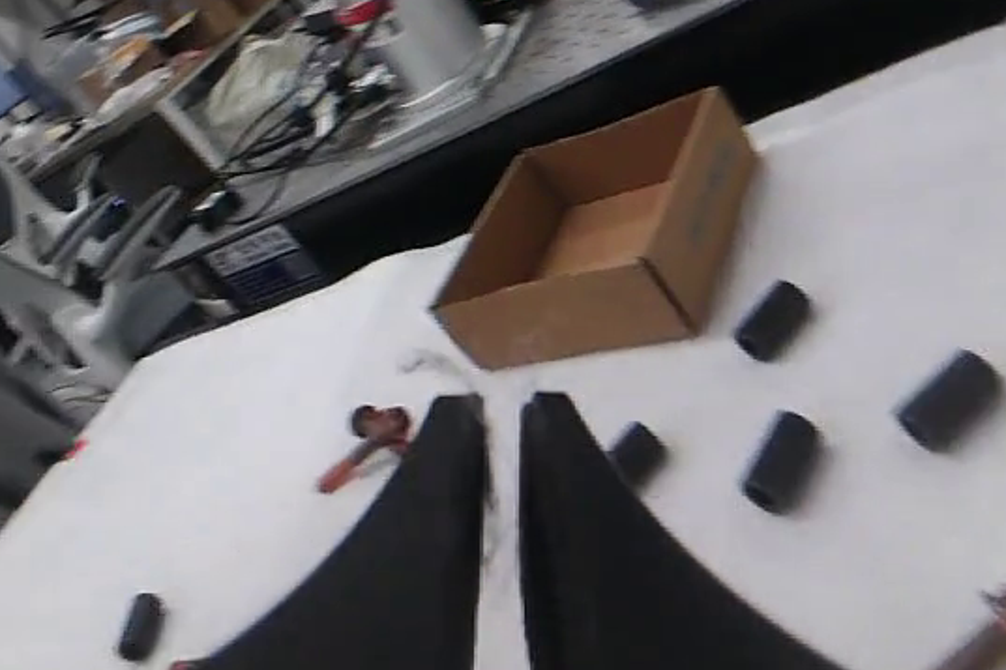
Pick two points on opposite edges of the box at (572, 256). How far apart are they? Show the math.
Physical span ≈ 18.3 cm
Endpoints: (436, 305), (746, 195)
Apparent span = √((746 - 436)² + (305 - 195)²) = 329 px
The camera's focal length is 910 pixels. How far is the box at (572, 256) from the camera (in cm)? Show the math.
Distance from the camera = focal length × physical span / apparent span = 910 × 18.3 / 329 = 50.6 cm
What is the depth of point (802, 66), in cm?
59.0
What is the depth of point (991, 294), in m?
0.352
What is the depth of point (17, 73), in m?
3.986
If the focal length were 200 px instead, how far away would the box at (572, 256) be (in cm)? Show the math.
Distance from the camera = focal length × physical span / apparent span = 200 × 18.3 / 329 = 11.1 cm
